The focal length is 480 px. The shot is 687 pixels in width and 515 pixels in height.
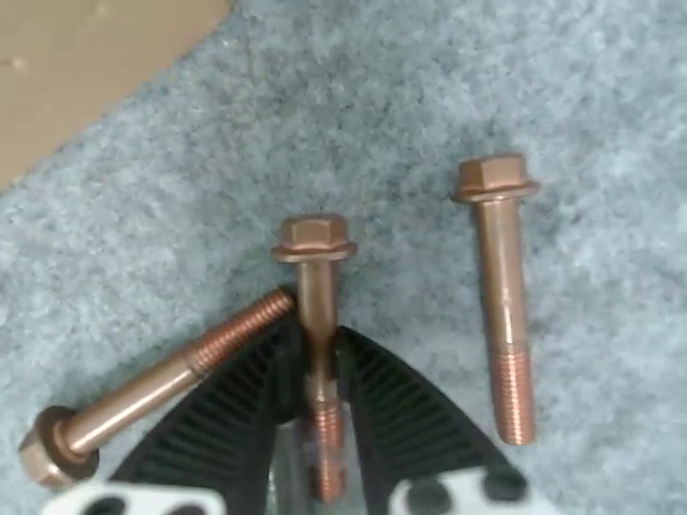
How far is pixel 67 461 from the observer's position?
11.6 centimetres

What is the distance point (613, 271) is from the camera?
0.13m

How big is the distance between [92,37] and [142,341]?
76 mm

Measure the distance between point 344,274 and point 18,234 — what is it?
8.4 centimetres

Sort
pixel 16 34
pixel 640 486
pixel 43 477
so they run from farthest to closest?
pixel 640 486
pixel 43 477
pixel 16 34

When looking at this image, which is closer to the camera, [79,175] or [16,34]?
[16,34]

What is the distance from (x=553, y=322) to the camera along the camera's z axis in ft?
0.43

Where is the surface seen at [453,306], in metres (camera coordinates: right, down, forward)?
(0.030, 0.013, 0.130)

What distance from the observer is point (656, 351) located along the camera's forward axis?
0.437ft

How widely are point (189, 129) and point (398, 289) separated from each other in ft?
0.22

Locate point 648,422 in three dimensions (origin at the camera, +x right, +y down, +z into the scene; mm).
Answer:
(86, 46, 136)

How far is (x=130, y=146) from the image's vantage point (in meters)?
0.12

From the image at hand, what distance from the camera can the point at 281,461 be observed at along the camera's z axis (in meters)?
0.12

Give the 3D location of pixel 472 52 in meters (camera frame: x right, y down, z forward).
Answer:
(0.033, -0.052, 0.123)

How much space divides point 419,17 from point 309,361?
0.293 feet

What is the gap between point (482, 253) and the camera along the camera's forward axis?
120mm

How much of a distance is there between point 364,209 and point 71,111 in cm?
7.1

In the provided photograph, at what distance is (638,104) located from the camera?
12.5 cm

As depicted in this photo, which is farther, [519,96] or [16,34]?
[519,96]

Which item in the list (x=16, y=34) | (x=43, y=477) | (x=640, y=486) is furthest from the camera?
(x=640, y=486)

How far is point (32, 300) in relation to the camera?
12.7 centimetres

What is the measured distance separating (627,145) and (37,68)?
0.438ft
